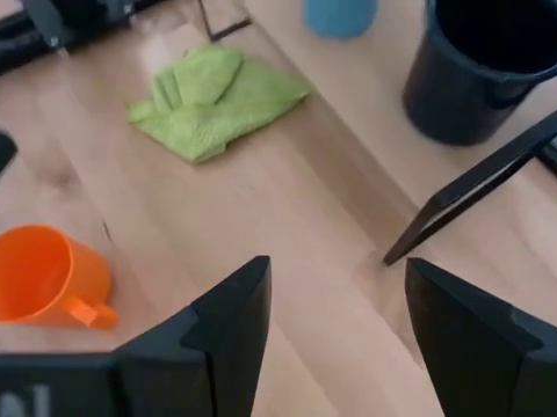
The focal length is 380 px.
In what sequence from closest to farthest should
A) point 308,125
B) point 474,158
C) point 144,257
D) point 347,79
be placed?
point 474,158 < point 347,79 < point 144,257 < point 308,125

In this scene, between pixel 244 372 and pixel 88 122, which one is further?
pixel 88 122

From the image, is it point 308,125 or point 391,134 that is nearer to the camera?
point 391,134

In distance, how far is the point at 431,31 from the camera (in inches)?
9.27

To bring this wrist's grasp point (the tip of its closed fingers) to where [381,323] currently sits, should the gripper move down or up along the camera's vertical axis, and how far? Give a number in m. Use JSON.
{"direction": "down", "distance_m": 0.103}

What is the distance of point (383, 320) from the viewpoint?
390 millimetres

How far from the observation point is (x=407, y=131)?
1.010 ft

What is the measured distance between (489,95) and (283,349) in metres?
0.296

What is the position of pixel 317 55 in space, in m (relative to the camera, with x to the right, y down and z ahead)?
(0.036, -0.141, 0.344)

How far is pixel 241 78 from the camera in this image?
20.17 inches

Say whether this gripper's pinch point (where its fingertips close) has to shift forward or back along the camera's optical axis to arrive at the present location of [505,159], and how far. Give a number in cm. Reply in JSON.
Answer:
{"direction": "forward", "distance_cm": 15.1}

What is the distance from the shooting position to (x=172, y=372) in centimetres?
4.5

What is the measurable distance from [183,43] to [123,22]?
0.093 metres

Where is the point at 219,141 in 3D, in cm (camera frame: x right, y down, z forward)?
(-6.8, -8.0, 45.7)

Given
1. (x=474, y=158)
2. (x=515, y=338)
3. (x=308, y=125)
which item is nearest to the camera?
(x=515, y=338)

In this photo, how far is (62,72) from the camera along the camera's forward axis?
0.539 m

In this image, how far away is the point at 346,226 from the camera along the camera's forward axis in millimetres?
431

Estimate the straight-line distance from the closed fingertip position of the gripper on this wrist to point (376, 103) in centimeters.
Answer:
24.8

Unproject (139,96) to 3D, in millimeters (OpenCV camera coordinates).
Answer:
(-183, -149, 517)

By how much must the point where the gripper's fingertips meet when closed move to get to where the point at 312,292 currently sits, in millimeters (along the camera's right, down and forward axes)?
(17, 72, 298)

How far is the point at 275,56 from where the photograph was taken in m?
0.533

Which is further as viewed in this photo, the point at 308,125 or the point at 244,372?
the point at 308,125

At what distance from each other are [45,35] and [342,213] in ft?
1.520

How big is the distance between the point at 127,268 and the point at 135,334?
0.237 feet

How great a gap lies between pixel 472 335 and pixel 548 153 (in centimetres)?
48.1

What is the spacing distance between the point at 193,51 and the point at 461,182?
0.419 meters

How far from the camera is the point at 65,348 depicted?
1.314ft
